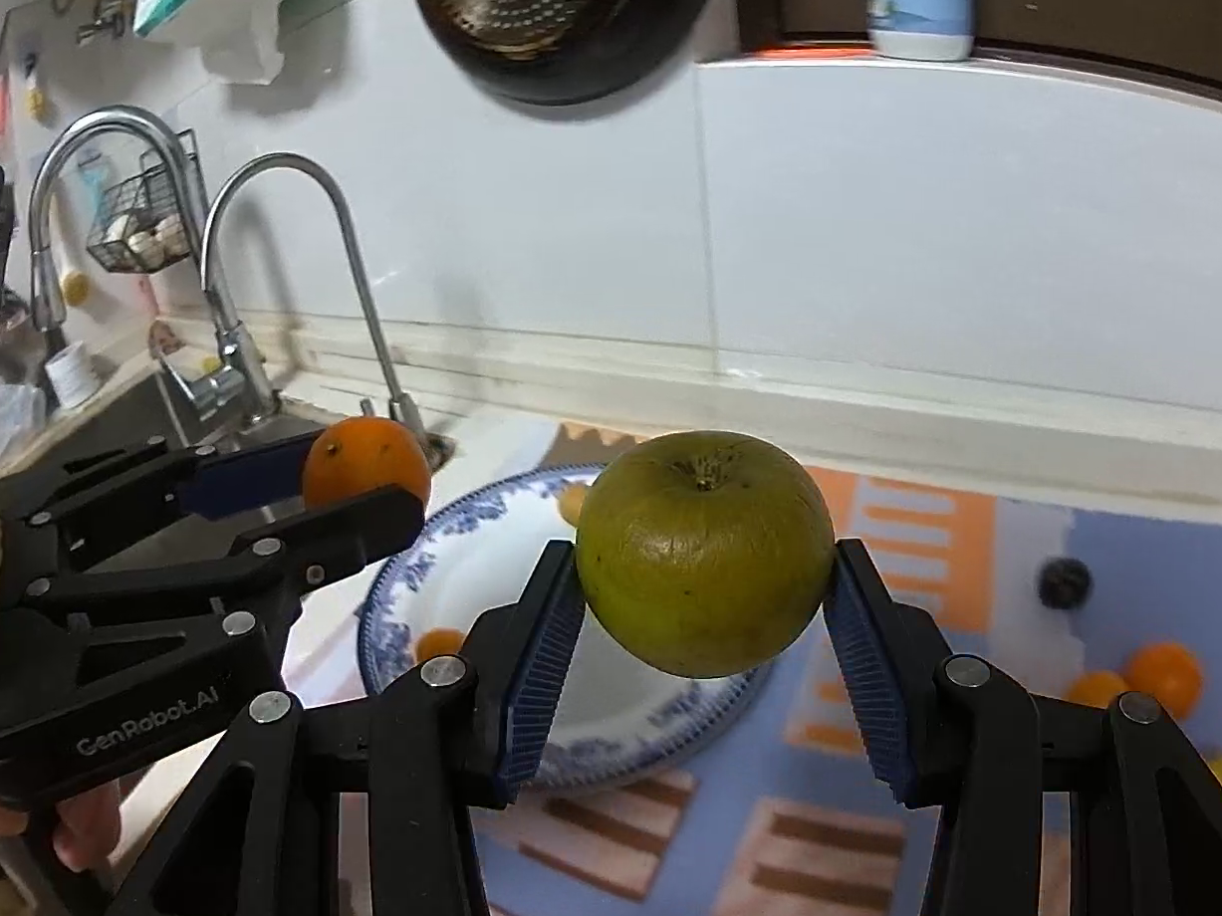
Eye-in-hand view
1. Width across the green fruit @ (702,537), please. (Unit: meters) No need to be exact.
0.05
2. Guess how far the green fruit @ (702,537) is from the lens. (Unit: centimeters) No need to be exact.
10
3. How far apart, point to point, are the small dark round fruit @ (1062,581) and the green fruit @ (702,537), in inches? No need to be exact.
10
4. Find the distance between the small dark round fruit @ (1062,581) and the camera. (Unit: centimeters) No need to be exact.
26
